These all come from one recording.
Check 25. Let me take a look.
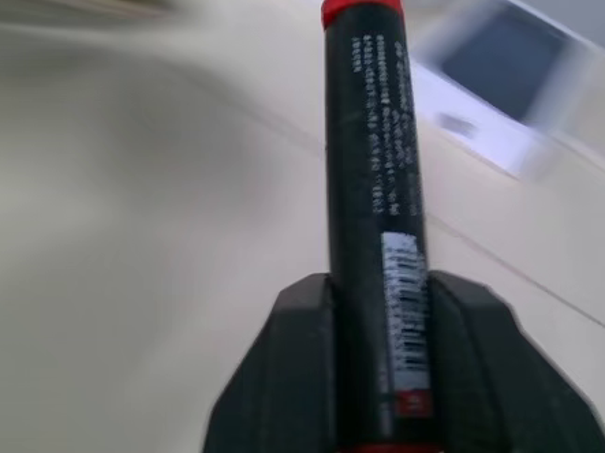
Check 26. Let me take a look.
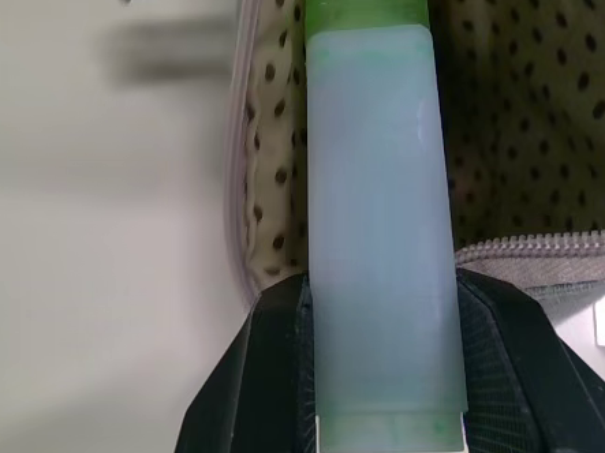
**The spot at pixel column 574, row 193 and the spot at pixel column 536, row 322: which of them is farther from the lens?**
The spot at pixel column 574, row 193, by depth.

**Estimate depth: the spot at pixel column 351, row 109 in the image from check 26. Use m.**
It's about 0.098 m away.

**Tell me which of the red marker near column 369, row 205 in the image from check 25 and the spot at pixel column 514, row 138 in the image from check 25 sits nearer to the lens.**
the red marker near column 369, row 205 in the image from check 25

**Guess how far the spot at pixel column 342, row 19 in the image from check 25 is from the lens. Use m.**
It's 0.110 m away.

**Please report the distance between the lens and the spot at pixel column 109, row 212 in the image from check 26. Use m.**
Around 0.139 m.

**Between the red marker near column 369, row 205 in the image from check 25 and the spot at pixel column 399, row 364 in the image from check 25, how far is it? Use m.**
Somewhere around 0.027 m.

